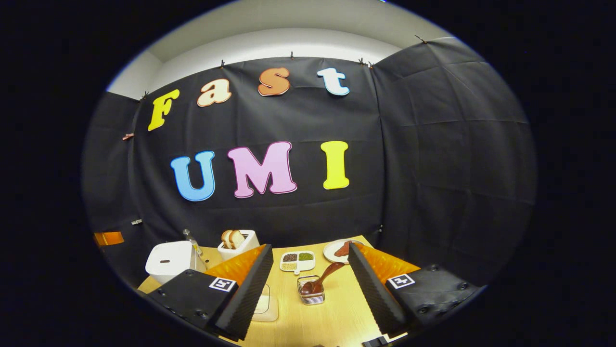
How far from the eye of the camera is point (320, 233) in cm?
90.7

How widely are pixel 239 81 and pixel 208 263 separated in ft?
3.981

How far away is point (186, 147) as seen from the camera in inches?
26.27

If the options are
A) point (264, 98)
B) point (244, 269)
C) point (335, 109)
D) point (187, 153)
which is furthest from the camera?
point (335, 109)

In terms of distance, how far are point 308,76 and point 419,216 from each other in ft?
4.101

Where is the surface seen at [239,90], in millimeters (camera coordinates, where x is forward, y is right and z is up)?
(735, -420, 591)

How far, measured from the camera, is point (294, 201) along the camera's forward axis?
2.820ft

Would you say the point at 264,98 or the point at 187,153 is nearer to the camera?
the point at 187,153

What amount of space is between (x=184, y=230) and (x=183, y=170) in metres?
0.391

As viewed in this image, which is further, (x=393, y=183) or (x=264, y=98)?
(x=393, y=183)

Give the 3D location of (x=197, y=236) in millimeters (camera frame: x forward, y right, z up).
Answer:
(719, -712, -434)

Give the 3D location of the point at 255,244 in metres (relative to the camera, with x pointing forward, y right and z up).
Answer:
(0.649, -0.256, -0.370)

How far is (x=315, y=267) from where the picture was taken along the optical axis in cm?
56.0

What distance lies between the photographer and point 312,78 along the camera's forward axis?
0.863 metres

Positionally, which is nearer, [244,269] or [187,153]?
[244,269]

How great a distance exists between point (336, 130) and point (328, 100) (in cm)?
25.0

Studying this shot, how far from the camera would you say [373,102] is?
99.2cm

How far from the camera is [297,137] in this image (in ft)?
2.789

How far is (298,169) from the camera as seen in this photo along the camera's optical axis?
859 millimetres

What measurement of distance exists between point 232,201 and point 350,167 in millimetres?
731

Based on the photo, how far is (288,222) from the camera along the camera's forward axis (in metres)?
0.855

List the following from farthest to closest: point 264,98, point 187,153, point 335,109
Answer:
point 335,109
point 264,98
point 187,153

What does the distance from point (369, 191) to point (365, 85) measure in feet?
3.127
